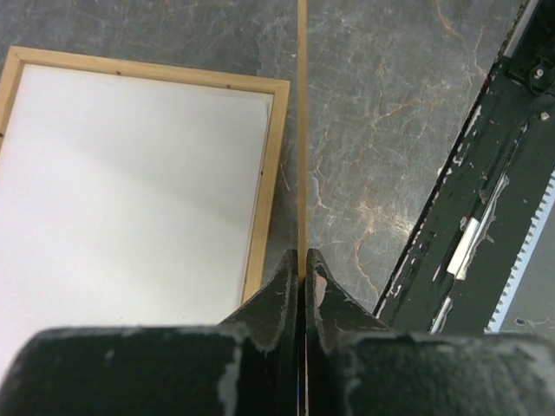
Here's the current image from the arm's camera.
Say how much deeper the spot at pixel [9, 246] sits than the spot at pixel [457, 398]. about 41.2 cm
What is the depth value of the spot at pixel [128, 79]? about 46.8 cm
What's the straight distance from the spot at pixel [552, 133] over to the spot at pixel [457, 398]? about 52.0 cm
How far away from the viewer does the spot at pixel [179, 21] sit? about 48.2 cm
